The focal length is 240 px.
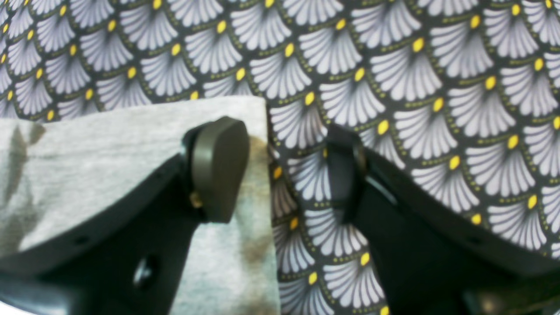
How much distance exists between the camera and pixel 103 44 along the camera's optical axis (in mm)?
133

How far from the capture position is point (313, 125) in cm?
12.0

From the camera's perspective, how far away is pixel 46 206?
136 mm

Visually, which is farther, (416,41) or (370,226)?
(416,41)

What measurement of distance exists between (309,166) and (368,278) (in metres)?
0.062

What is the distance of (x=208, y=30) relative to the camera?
0.413 feet

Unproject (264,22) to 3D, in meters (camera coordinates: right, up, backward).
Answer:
(-0.008, 0.070, -0.123)

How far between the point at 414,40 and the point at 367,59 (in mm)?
24

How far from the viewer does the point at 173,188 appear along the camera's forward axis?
0.250 feet

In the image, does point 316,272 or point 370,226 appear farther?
point 316,272

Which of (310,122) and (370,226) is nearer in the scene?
(370,226)

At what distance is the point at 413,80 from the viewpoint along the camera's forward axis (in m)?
0.114

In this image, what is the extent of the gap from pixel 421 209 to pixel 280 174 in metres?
0.070

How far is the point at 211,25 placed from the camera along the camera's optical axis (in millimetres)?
126

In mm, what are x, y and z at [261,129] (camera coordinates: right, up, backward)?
(-9, 14, -122)

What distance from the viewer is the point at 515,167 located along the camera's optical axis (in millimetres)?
109

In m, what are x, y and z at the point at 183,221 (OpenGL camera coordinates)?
(-0.033, -0.022, -0.081)

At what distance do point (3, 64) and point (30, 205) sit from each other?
3.51 inches

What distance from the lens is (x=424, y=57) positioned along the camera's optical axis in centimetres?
11.4

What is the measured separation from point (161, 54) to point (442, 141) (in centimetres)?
15.0

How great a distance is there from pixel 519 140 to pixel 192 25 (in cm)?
17.0
